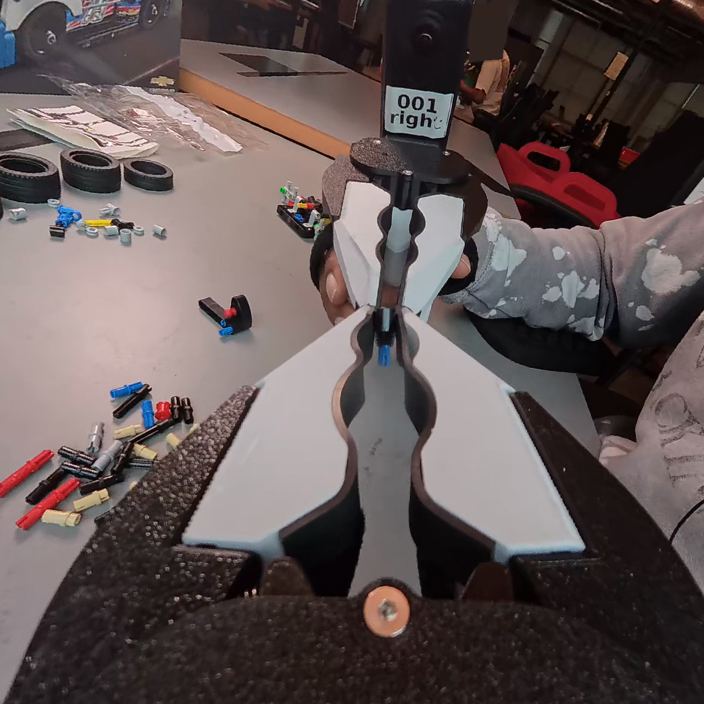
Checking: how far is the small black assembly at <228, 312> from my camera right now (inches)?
About 11.5 in.

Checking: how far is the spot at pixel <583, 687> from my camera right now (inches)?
About 1.7 in.

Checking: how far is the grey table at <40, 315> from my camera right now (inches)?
About 10.2 in.

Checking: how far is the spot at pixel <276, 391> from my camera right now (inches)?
About 3.8 in.

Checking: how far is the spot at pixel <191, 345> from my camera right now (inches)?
About 10.9 in.

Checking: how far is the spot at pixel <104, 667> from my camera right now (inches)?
About 2.1 in.

